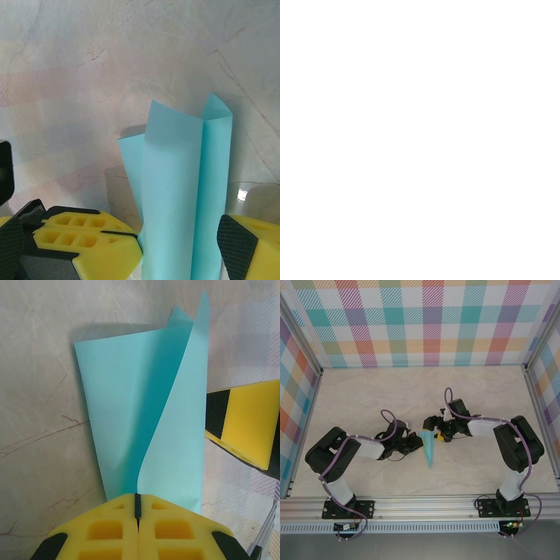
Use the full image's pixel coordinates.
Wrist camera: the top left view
Horizontally, the upstanding folded paper near [189, 193] is offset from the gripper to the right.
To be level with the upstanding folded paper near [189, 193], the gripper must still advance 1 centimetre.
